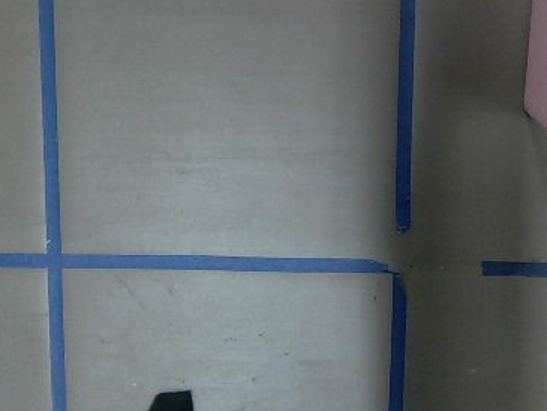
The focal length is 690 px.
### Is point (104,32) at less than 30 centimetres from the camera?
no

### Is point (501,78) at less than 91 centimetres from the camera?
yes

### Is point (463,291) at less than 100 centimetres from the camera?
yes

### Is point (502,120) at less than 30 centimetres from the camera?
no

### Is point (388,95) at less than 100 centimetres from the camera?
yes

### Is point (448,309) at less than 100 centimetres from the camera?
yes

